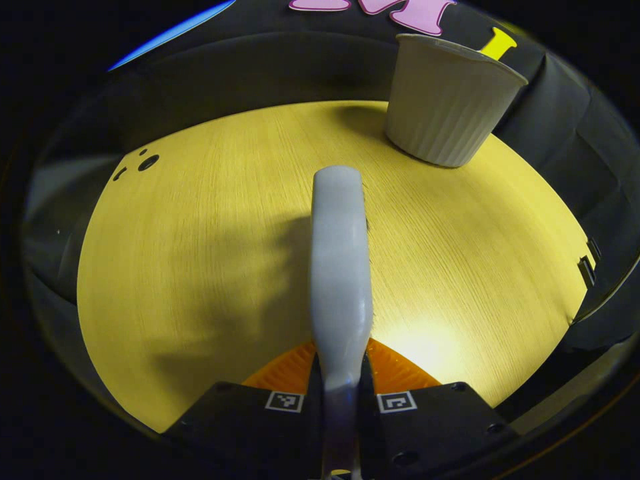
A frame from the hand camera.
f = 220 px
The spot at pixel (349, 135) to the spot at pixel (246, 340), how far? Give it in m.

0.292 m

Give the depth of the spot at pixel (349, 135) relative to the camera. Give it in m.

0.258 m

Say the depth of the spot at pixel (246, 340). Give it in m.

0.137 m

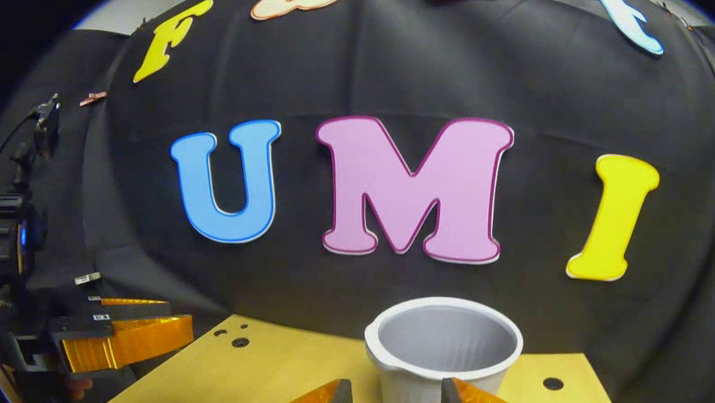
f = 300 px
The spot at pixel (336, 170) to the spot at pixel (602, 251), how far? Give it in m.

0.551 m

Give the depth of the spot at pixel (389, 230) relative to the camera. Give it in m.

0.552 m

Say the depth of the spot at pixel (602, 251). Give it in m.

0.411 m

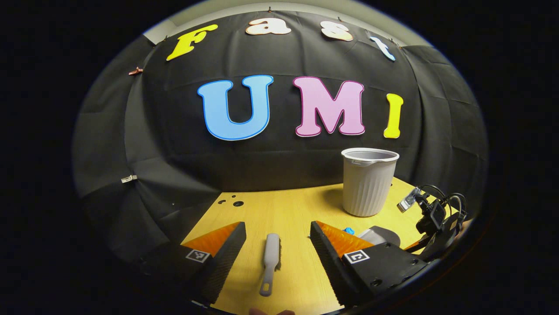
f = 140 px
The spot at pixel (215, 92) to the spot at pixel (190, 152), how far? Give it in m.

0.320 m

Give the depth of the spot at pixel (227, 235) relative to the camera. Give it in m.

0.108 m

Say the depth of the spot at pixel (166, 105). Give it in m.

0.456 m

